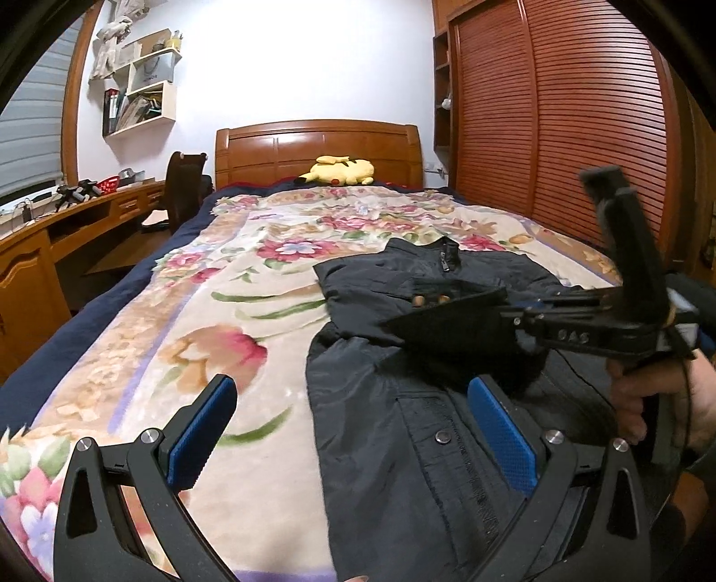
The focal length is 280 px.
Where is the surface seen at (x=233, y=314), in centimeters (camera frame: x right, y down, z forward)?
(-17.6, 2.0, 38.9)

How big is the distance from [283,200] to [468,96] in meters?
1.259

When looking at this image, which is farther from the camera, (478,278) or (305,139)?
(305,139)

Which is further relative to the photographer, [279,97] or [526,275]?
[279,97]

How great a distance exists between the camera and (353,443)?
7.49 inches

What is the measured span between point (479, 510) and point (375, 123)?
2.009 metres

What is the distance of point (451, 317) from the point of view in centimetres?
21.1

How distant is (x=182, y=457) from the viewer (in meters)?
0.063

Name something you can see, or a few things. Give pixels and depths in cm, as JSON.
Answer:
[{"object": "black jacket", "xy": [430, 394], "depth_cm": 23.7}, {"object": "floral bedspread", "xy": [233, 314], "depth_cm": 39.1}, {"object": "yellow plush toy", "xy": [340, 170], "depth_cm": 148.6}]

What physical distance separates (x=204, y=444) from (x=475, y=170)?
5.474 feet

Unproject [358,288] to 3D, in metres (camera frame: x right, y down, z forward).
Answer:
(0.010, -0.016, 0.370)

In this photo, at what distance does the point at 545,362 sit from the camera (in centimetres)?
24.6

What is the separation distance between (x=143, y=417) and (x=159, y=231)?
1.308m

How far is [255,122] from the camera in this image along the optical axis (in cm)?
148.2

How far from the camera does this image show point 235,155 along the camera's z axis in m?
1.489

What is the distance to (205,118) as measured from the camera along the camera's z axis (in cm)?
137.9

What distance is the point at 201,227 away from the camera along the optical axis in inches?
36.67

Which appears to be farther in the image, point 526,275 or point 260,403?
point 526,275
